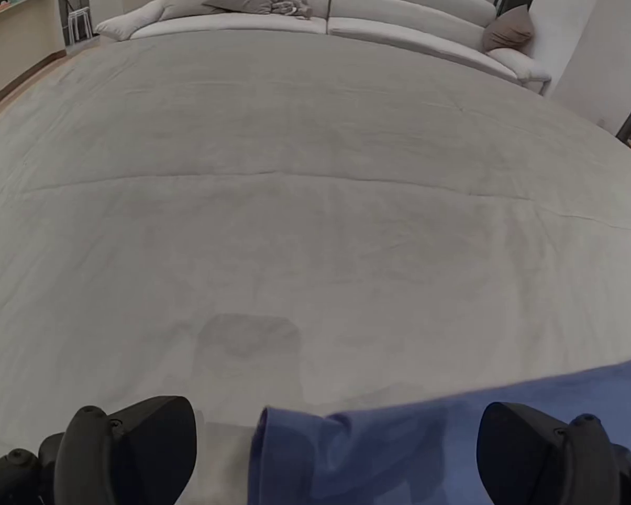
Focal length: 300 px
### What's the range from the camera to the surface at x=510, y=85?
About 615 millimetres.

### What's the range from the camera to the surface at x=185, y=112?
About 281 millimetres.

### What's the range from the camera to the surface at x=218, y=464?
About 106 millimetres.

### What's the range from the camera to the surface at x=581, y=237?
About 231 millimetres.

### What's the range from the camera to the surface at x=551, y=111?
About 552 millimetres.

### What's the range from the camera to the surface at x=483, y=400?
About 127 millimetres.

